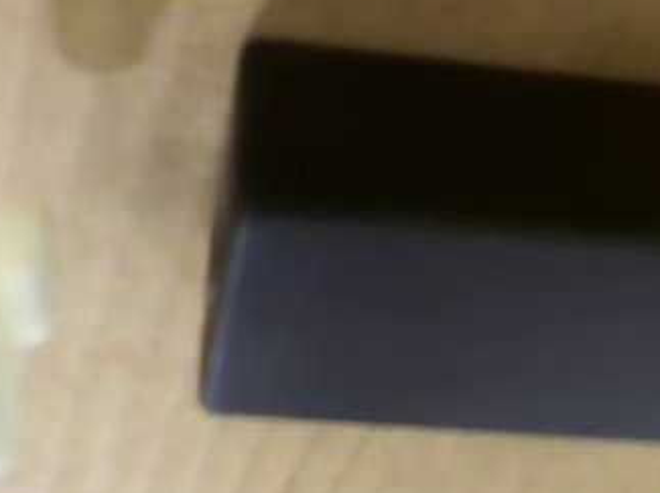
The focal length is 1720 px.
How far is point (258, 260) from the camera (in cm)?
9.3
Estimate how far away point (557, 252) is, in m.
0.095
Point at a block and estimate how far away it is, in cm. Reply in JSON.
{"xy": [520, 258], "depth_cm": 9.5}
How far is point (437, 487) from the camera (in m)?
0.142
